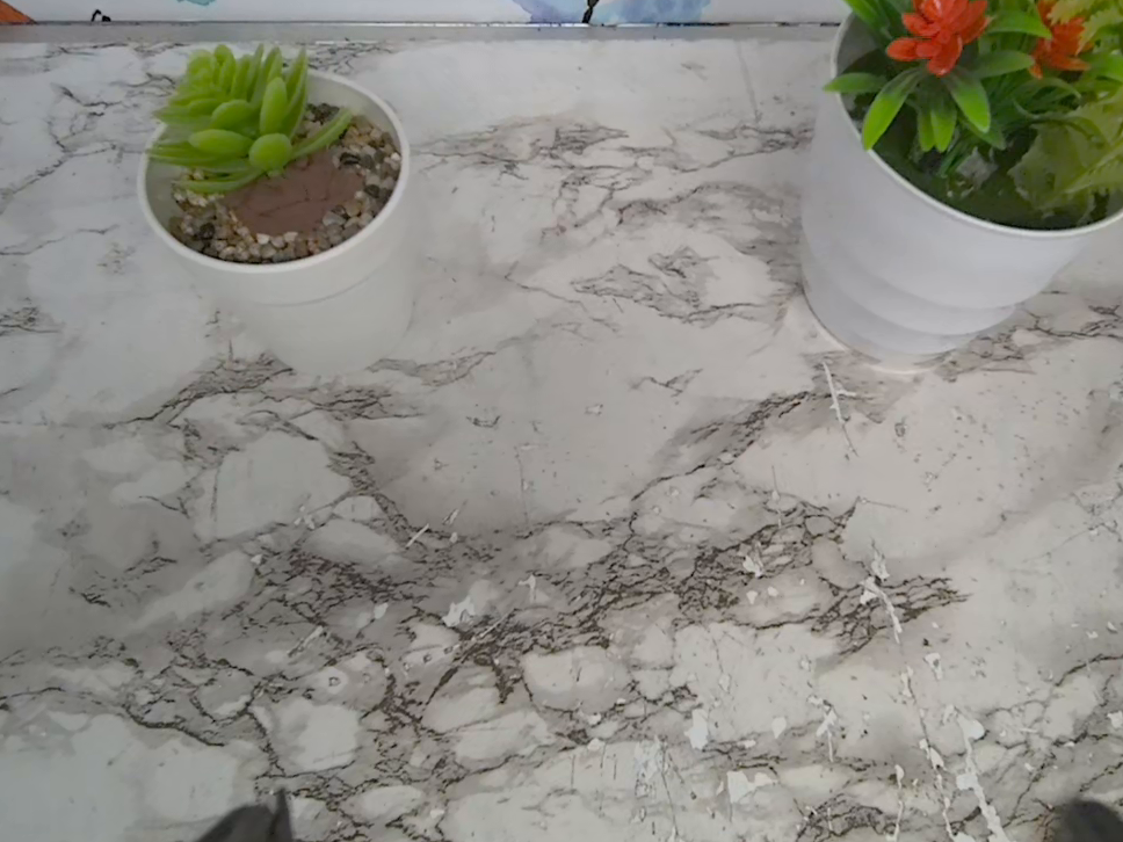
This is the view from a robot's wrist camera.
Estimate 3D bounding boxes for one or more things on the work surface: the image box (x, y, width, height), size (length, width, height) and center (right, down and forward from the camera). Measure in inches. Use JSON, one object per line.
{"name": "white potted succulent", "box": [139, 46, 282, 327], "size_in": [3.5, 2.8, 4.4], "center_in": [-3.9, -2.7, 12.5]}

